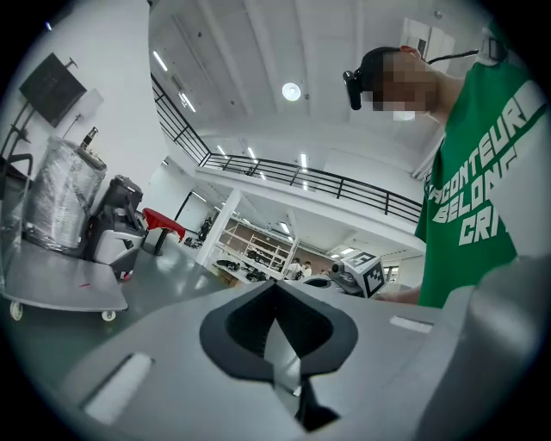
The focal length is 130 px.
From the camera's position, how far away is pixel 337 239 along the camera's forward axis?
4643 mm

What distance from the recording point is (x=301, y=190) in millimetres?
3088

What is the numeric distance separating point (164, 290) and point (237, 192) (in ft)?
9.526

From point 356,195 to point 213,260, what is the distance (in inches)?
170.09

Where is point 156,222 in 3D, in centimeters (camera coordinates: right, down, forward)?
(-213.8, 11.5, 187.3)

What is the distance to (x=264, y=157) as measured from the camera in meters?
6.662

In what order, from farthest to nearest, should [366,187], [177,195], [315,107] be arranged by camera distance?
[177,195] > [315,107] > [366,187]

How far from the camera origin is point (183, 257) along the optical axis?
3003 millimetres

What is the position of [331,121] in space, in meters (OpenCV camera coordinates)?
(2.053, -3.460, 3.906)

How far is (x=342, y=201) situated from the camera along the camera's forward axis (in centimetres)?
275.5

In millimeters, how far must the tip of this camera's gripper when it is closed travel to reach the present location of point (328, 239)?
5530

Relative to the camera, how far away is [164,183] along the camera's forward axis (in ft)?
14.113

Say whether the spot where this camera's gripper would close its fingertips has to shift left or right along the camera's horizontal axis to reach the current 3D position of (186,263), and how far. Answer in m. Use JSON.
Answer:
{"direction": "left", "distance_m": 2.184}

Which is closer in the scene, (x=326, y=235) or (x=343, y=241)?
(x=343, y=241)

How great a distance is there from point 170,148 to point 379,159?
650.4cm

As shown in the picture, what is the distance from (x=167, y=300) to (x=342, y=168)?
15.493ft

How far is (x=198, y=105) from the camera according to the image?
4991mm

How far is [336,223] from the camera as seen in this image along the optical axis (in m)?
2.899

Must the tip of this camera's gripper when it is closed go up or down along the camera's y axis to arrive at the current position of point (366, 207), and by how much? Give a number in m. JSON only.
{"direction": "up", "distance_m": 0.281}

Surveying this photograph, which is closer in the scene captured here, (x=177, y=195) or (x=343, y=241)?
(x=343, y=241)

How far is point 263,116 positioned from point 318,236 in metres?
5.751

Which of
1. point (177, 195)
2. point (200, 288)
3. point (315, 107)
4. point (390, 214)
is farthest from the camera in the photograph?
point (177, 195)

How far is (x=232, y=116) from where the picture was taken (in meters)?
5.305

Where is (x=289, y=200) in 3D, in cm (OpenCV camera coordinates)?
(35.3, -39.3, 315.6)

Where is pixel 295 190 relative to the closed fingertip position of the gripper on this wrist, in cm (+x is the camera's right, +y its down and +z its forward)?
(49.0, -67.6, 301.0)

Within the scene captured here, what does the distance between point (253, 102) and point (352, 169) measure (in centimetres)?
479.8

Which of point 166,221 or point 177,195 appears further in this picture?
point 177,195
